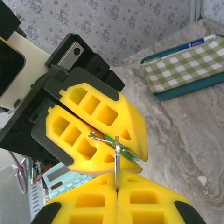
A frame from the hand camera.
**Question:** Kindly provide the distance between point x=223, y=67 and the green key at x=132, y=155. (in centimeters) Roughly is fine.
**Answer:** 59cm.

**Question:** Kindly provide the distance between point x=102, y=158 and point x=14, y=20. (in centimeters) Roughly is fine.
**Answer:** 9cm.

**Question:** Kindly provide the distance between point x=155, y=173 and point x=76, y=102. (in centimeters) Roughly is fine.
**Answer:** 38cm.

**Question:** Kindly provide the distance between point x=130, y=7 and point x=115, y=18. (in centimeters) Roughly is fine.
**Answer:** 7cm.

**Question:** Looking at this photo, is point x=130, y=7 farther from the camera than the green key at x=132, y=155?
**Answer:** Yes.

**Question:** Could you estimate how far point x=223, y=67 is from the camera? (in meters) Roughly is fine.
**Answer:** 0.55m.

